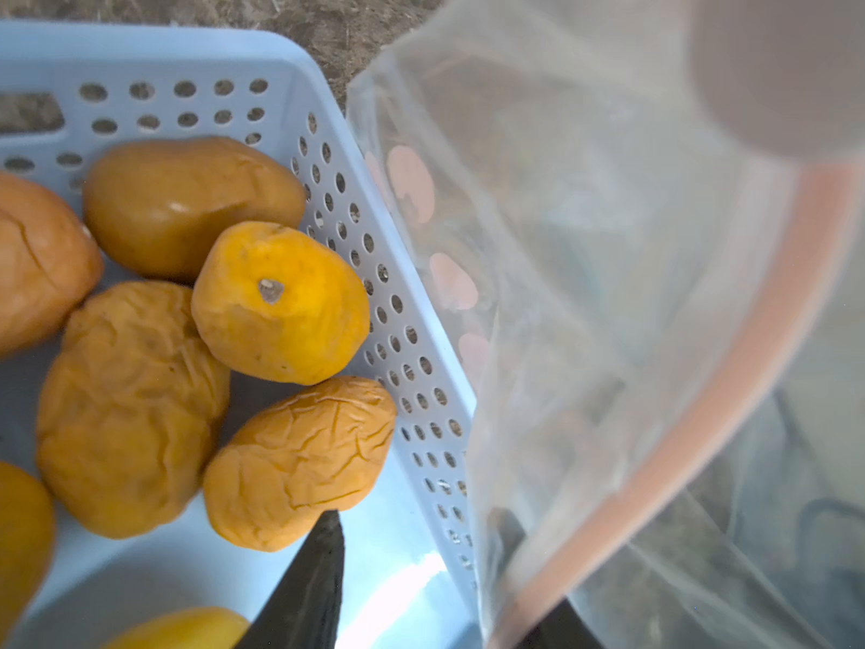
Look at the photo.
### How far away from the fingertips is the smoother yellow potato at <279, 300> in m? Return JSON.
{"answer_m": 0.076}

### Report the horizontal and vertical correction that brings the gripper in line with the basket at <135, 82>. Answer in m. Return JSON. Use signs: + is right and up.
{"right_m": -0.101, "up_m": 0.101}

### How far away along the pointing direction is the basket at <135, 82> from the gripper fingertips in m? Return JSON.
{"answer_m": 0.091}

### What's the fingertip-to-target distance if the target is the wrinkled potato at <135, 386> in m? Return JSON.
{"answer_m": 0.104}

